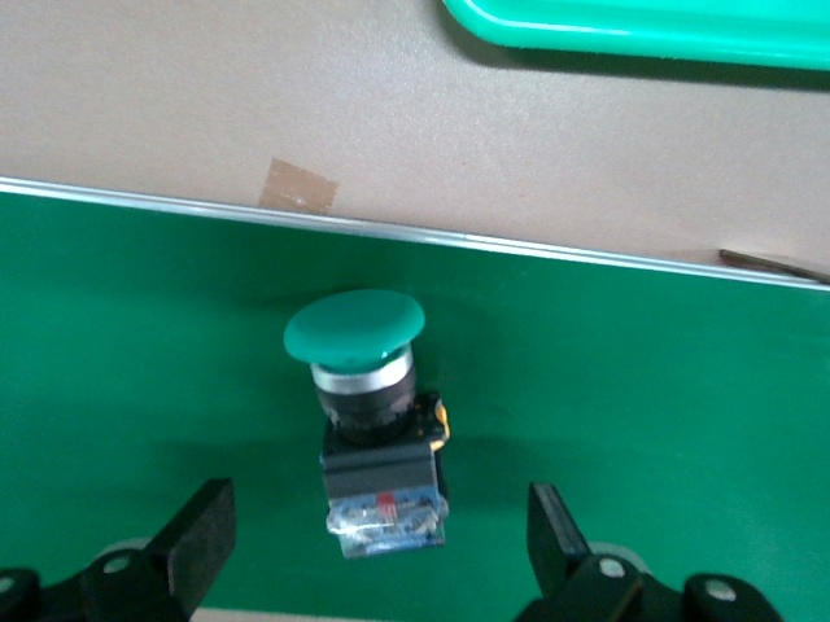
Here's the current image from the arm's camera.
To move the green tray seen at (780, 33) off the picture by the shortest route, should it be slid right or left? Right.
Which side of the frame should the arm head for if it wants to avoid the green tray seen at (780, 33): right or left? Left.
